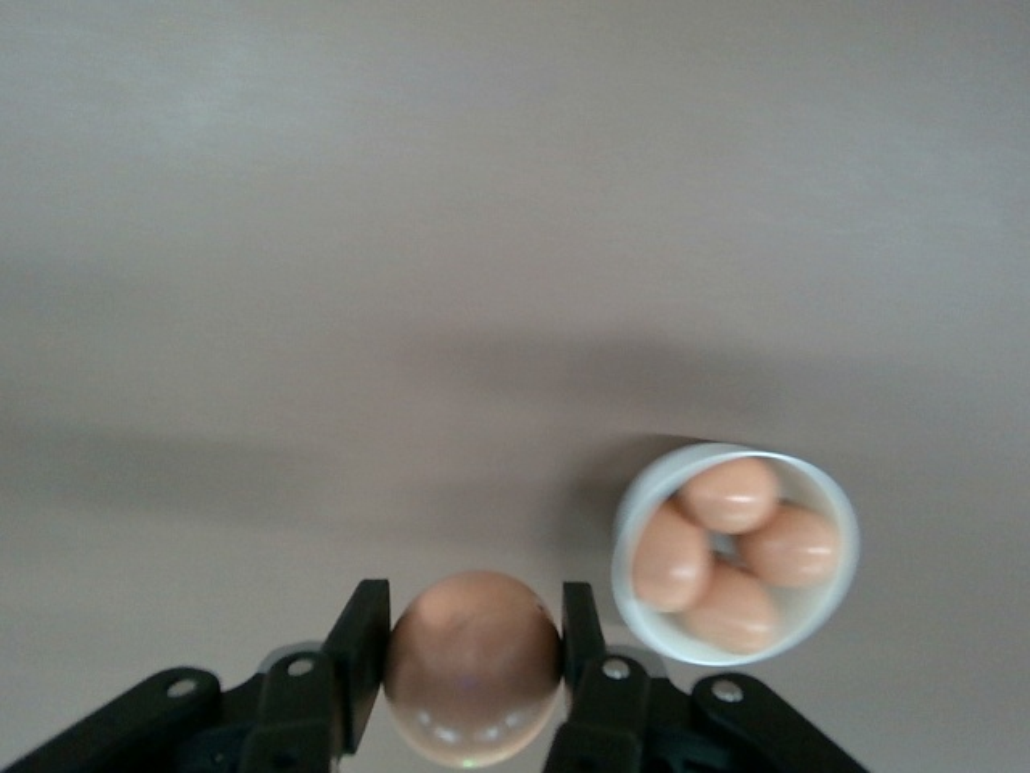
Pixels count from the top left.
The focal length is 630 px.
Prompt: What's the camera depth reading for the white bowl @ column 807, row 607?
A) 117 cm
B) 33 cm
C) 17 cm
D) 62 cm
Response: B)

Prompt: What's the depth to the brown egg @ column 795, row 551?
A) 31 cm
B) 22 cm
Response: A)

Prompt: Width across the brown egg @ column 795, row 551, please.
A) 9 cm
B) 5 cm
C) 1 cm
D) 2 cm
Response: B)

